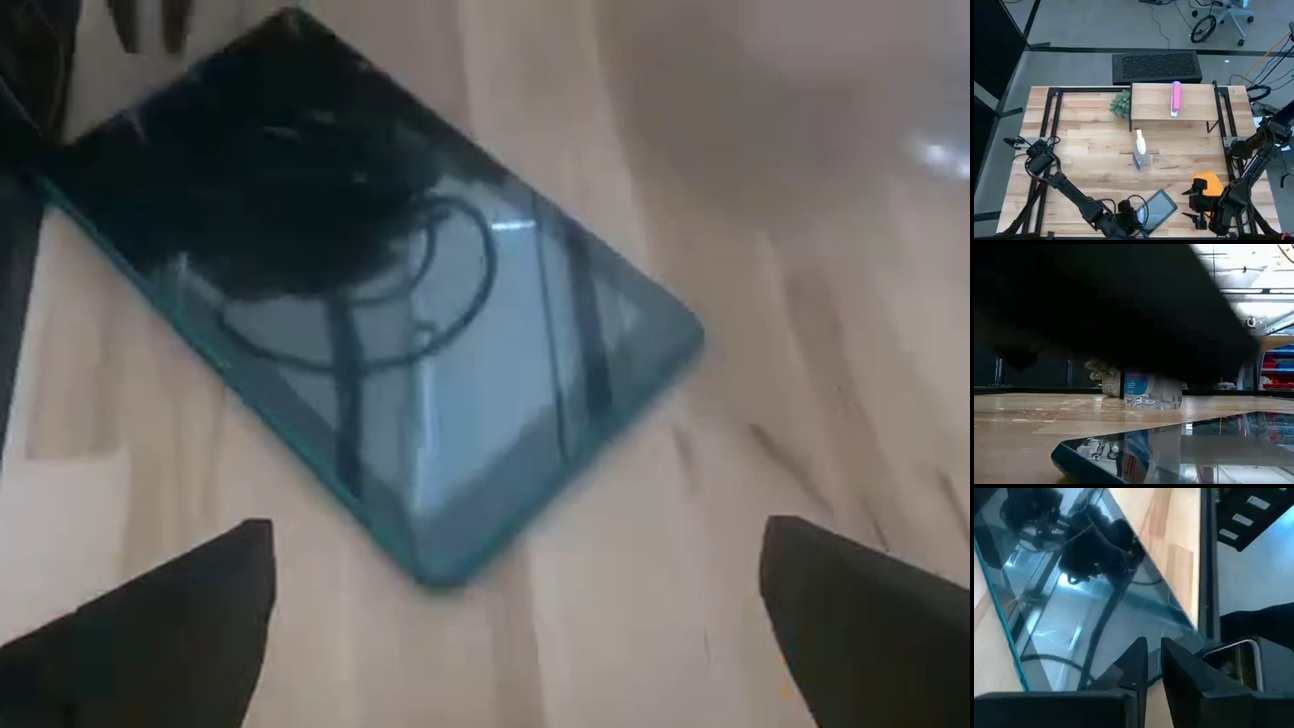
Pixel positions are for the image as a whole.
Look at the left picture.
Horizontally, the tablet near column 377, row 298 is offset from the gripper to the left.
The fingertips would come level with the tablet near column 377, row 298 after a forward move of 12.6 cm.
